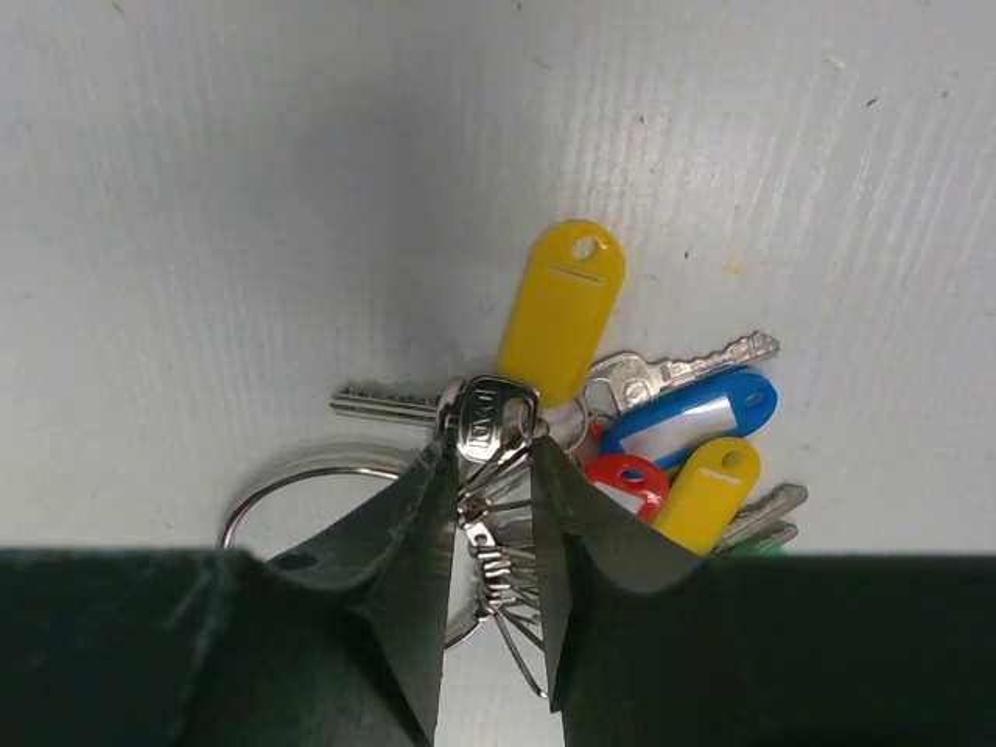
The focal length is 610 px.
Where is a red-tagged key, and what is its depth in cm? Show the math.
Position in the image: (627, 478)
Edges: (598, 457), (662, 502)
Size in the image = sqrt((662 - 598)**2 + (502 - 457)**2) = 78 px
Physical size ~ 2.0 cm
Depth = focal length * physical size / size in the image = 610 * 2.0 / 78 = 15.6 cm
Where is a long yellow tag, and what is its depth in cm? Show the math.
Position in the image: (576, 271)
Edges: (532, 385), (594, 224)
Size in the image = sqrt((594 - 532)**2 + (385 - 224)**2) = 173 px
Physical size ~ 4.3 cm
Depth = focal length * physical size / size in the image = 610 * 4.3 / 173 = 15.2 cm
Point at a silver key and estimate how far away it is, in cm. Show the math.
Position in the image: (755, 520)
Edges: (718, 544), (807, 489)
Size in the image = sqrt((807 - 718)**2 + (544 - 489)**2) = 105 px
Physical size ~ 3.0 cm
Depth = focal length * physical size / size in the image = 610 * 3.0 / 105 = 17.4 cm
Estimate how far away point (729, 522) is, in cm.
18.1
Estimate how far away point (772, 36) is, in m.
0.12
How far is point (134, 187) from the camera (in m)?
0.13
